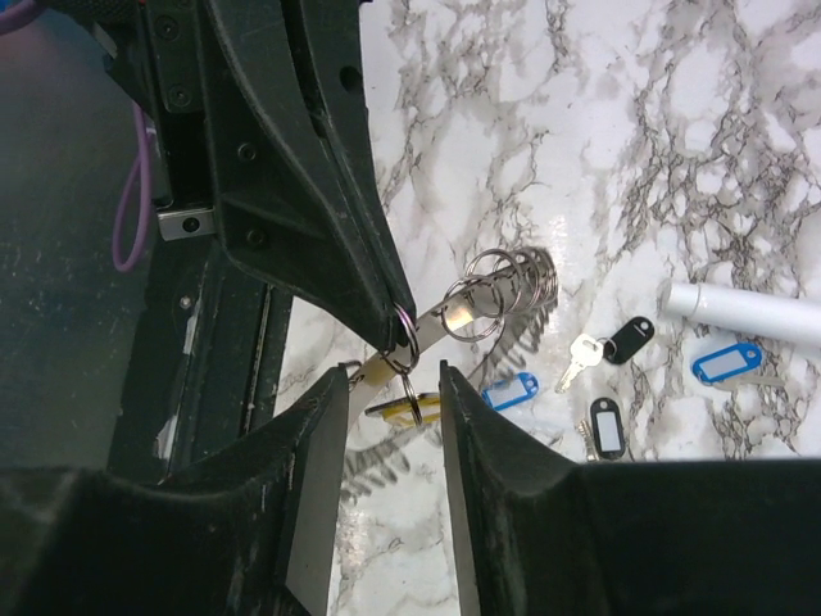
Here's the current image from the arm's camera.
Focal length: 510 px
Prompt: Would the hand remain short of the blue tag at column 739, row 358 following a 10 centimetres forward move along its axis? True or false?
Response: true

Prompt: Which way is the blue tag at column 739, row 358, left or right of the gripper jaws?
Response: Confirmed: right.

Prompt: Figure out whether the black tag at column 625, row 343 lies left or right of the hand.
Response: That's right.

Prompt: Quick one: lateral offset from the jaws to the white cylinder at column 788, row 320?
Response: Estimate: 28.3 centimetres to the right.

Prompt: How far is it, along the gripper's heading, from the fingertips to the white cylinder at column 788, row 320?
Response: About 14.8 centimetres along the axis.

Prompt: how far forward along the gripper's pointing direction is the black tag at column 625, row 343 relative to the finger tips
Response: Approx. 16.0 centimetres.

